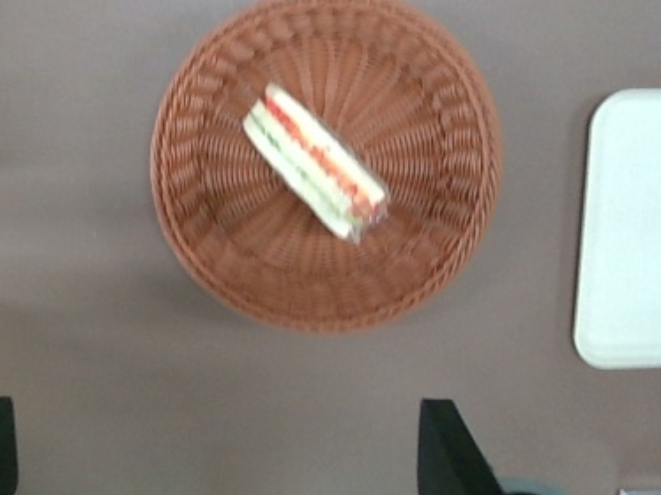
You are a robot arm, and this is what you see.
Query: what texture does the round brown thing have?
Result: Woven, wicker-like
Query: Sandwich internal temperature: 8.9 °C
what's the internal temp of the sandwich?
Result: The sandwich's internal temperature is 8.9 °C.
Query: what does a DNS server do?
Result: It translates domain names into IP addresses so computers can find each other.
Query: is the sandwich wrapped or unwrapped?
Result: Wrapped in clear plastic
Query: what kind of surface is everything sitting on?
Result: It's a plain, smooth grey-brown surface, likely a tabletop.
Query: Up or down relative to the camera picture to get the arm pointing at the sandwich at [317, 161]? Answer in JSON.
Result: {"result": "up"}
